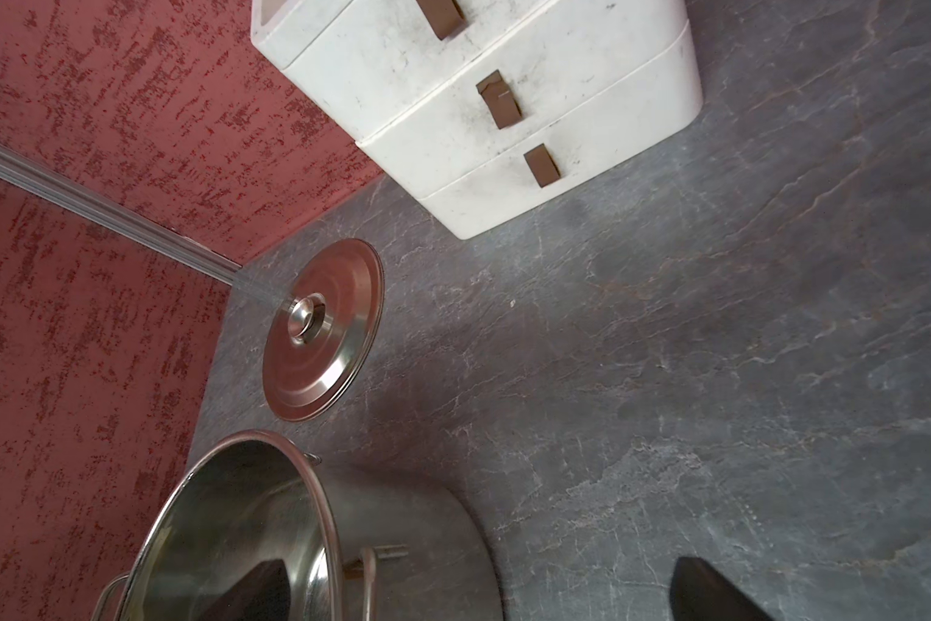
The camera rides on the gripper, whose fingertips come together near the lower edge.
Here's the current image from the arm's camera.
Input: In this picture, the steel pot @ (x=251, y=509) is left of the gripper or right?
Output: Left
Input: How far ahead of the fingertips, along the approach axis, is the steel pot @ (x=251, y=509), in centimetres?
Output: About 20.3 cm
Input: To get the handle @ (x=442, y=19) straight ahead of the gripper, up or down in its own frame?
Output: Up
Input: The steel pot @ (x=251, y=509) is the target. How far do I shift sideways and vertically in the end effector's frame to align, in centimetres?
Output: Left: 20.0 cm; down: 19.2 cm
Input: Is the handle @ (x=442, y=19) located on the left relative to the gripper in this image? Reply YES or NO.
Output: YES
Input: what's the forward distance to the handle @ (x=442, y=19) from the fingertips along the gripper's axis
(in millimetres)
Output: About 272 mm
